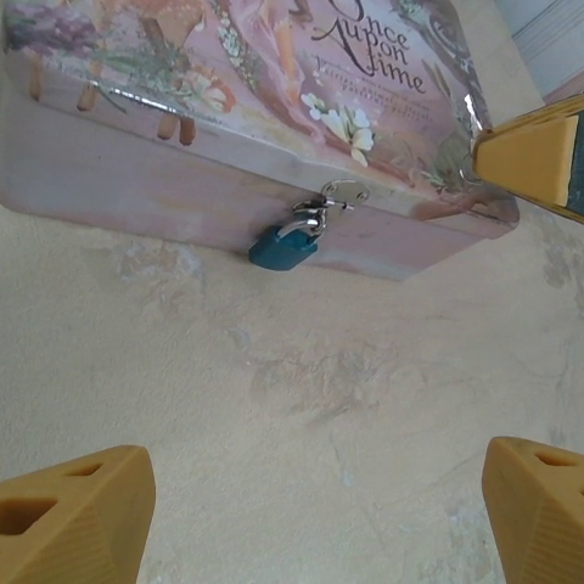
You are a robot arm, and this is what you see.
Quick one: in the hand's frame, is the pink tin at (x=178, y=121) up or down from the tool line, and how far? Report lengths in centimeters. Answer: Shift 5.4 centimeters up.
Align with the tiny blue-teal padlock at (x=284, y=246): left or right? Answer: Left, as far as I can tell.
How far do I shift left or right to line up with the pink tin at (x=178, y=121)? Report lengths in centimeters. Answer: 4.3 centimeters left or so.
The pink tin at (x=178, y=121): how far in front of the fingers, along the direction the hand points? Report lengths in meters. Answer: Approx. 0.086 meters.
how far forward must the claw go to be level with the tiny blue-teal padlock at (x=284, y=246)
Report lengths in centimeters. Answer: Around 13.9 centimeters forward.
